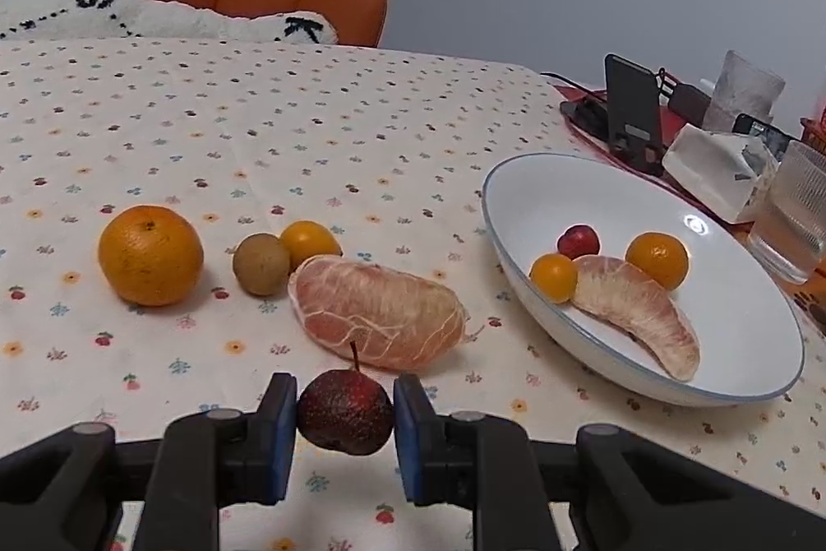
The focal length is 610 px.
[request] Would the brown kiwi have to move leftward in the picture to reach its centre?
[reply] no
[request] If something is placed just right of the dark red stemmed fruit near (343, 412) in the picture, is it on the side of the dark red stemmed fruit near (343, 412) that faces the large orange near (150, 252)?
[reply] no
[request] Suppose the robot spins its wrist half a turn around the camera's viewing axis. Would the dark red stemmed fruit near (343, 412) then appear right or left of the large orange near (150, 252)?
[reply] left
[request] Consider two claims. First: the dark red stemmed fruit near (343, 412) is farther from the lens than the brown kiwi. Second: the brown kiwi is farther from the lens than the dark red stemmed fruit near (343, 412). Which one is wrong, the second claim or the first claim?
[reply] the first claim
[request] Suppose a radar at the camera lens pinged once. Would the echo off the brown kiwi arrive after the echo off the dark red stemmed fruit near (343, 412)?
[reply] yes
